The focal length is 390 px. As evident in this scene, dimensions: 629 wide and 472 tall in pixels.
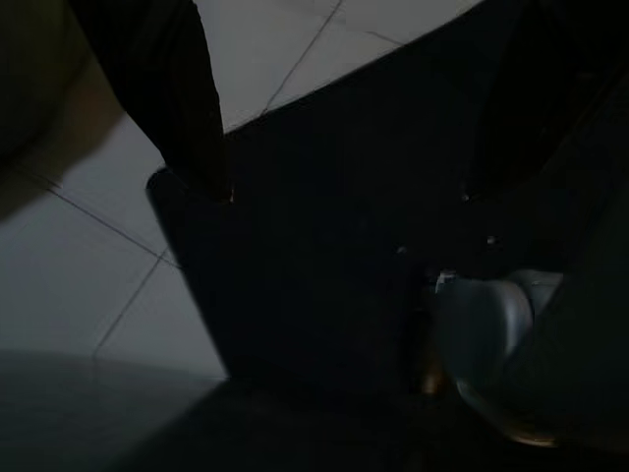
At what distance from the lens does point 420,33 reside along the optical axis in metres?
0.751

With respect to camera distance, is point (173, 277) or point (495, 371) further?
point (173, 277)

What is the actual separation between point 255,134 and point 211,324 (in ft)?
1.138

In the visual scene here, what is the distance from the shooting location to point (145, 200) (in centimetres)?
69.7

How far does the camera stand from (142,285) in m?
0.656

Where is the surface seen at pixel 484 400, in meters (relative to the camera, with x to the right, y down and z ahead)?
(0.117, 0.109, 0.266)

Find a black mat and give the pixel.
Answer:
[324,256]

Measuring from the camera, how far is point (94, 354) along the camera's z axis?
2.073 feet

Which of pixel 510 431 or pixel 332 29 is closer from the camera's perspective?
pixel 510 431

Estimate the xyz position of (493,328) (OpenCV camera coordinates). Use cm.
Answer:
(12.3, 5.9, 26.7)

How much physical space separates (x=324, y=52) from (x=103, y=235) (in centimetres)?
53.4

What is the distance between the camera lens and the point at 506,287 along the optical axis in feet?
0.890

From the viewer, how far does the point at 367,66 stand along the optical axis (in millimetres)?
739

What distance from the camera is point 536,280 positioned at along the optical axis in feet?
0.927

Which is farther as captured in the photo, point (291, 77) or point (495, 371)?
point (291, 77)

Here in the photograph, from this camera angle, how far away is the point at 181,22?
7.1 cm

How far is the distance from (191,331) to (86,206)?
0.309 meters

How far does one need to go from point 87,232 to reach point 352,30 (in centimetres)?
62.6
